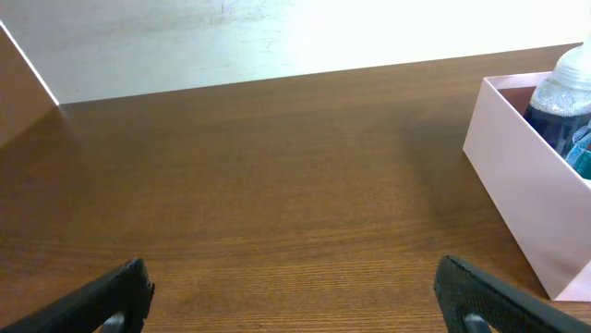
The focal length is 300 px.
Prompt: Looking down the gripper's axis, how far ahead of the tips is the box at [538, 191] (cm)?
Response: 12.6 cm

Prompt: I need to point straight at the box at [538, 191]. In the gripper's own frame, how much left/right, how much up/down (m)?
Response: Right: 0.186 m, then down: 0.044 m

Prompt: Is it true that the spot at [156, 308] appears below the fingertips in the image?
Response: Yes

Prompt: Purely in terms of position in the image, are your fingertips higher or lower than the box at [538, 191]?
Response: Lower

